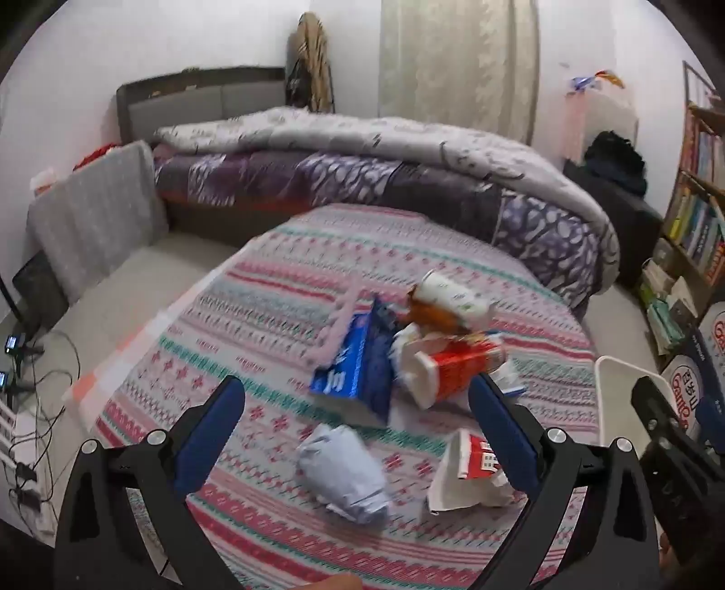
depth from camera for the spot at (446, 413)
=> 24.7 centimetres
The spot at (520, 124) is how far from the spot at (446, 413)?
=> 252.8 centimetres
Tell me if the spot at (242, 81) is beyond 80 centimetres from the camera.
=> Yes
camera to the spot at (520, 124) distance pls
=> 177.3 centimetres
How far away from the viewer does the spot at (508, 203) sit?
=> 52.5 centimetres
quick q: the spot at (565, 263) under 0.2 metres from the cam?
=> No
